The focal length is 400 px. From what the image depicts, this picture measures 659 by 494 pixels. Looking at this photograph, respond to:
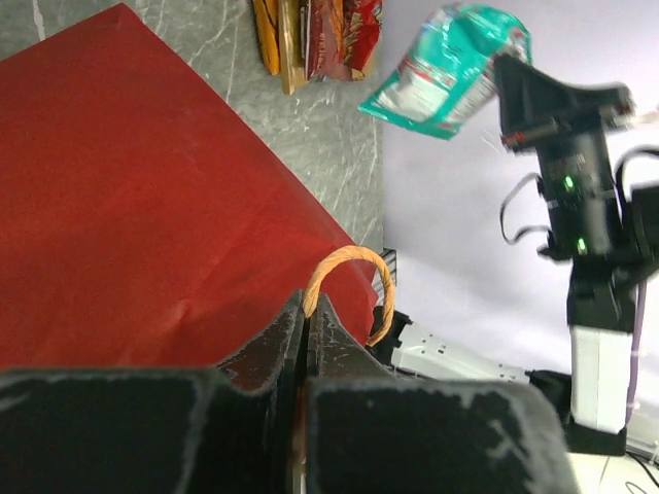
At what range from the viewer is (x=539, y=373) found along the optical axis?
0.584m

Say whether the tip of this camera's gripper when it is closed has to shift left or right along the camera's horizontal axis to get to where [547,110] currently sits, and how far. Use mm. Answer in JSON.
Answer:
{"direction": "right", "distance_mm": 199}

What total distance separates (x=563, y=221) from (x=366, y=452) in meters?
0.408

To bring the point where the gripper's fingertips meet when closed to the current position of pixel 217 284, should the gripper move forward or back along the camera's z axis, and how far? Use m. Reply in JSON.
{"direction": "forward", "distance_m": 0.046}

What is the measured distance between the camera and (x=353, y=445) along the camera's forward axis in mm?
30

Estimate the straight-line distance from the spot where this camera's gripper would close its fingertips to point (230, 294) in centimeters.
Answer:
6.6

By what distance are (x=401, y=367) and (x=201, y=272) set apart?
50.2 cm

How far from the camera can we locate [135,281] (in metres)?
0.183

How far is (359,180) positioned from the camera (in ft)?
2.539

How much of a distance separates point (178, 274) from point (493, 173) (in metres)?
0.719

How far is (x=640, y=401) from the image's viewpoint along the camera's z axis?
0.783m

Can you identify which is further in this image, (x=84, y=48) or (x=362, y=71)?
(x=362, y=71)

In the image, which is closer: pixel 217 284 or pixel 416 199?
pixel 217 284

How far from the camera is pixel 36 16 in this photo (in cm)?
31.4

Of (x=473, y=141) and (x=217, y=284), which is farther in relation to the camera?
(x=473, y=141)

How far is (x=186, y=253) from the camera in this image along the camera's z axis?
0.198 meters

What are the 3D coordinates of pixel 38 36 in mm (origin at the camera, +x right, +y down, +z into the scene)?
(-230, -169, 316)

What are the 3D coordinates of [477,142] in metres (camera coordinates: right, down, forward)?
(0.285, -0.206, 0.772)

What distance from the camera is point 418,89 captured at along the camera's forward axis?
41.6 cm

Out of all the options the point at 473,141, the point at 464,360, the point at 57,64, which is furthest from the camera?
the point at 473,141

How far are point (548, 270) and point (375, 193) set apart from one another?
1.214 ft

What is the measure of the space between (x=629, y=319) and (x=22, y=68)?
534 mm

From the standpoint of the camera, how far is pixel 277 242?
216 millimetres

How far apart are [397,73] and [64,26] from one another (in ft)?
0.998

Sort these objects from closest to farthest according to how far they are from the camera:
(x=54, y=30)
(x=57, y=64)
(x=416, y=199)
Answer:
(x=57, y=64) → (x=54, y=30) → (x=416, y=199)

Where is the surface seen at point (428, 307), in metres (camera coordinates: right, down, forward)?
(0.237, 0.136, 0.954)

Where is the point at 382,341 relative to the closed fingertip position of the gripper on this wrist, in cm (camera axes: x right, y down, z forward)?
(8.5, 12.8, 50.1)
